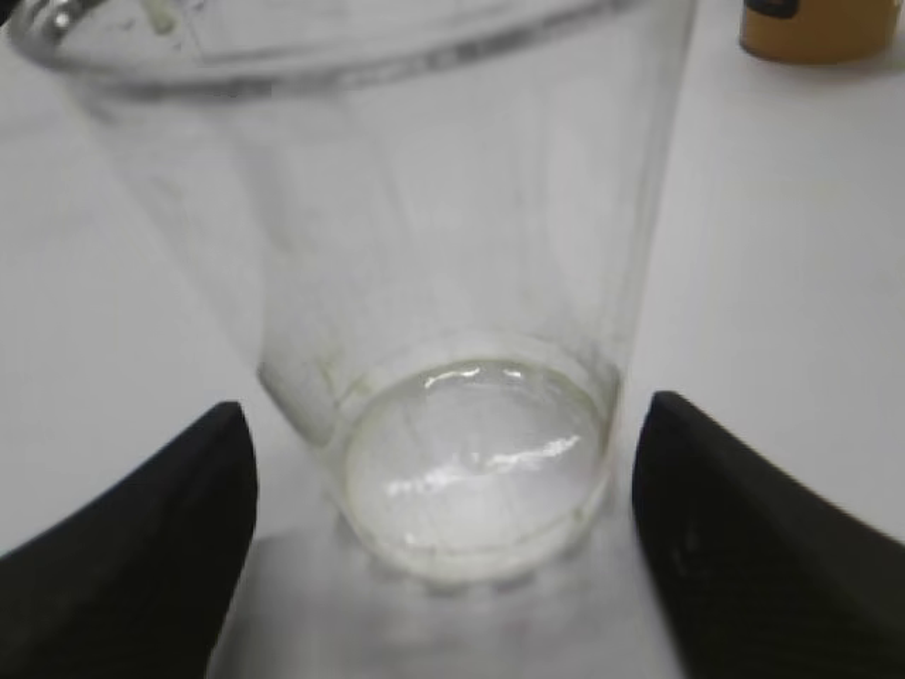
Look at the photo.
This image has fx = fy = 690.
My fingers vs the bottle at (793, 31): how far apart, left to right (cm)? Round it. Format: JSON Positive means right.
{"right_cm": 12}

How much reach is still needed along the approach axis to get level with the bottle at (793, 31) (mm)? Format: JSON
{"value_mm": 146}

